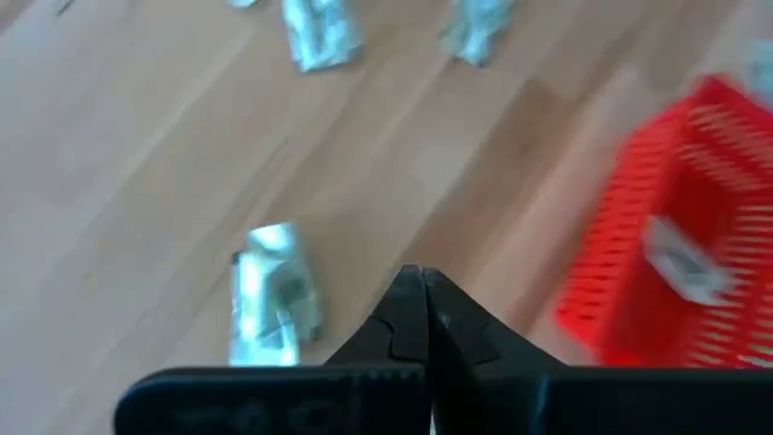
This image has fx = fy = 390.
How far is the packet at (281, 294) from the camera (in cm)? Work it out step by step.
True size ≈ 4.3 cm
Edges: (233, 294), (319, 294)
Size in pixels = 319 - 233 = 86 px
Depth = focal length · true size / size in pixels = 390 · 4.3 / 86 = 19.5 cm
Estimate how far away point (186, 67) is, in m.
0.200
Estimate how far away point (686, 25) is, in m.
0.248
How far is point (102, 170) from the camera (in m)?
0.191
